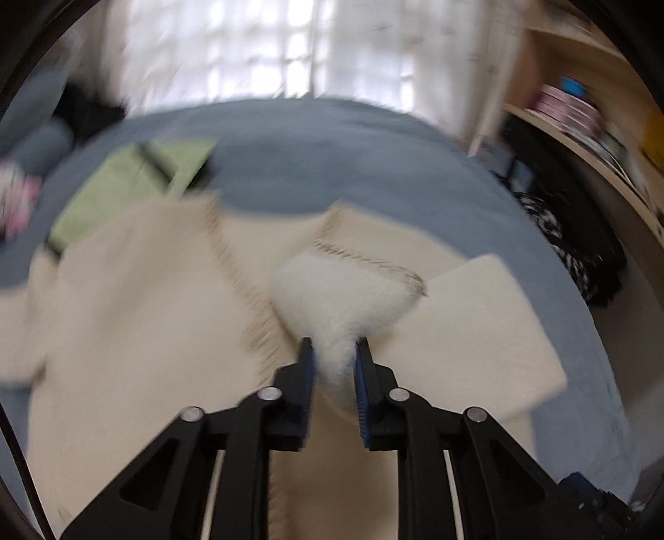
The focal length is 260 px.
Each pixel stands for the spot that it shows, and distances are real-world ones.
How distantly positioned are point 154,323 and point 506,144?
1.304 m

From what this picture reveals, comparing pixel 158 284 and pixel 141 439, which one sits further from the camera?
pixel 158 284

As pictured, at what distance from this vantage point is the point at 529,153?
0.661 metres

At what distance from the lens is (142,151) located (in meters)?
0.359

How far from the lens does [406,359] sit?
0.688ft

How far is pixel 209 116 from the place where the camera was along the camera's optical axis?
2.027 ft

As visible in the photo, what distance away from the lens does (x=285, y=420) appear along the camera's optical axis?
0.233 feet

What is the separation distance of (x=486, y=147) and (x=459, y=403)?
4.142 feet

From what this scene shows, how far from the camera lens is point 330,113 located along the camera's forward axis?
27.13 inches

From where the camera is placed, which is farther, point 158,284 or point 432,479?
point 158,284

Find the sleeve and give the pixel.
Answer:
(344, 290)

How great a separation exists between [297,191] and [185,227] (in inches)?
7.36

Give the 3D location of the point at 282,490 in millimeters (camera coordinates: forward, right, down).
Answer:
(138, -34, 151)

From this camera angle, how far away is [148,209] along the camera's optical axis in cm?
26.4

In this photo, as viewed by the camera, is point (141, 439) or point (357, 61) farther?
point (357, 61)

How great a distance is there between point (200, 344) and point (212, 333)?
0.016m

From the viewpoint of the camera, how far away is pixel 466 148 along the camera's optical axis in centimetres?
98.8

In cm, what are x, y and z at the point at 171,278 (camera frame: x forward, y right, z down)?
(23.9, -17.1, -0.3)
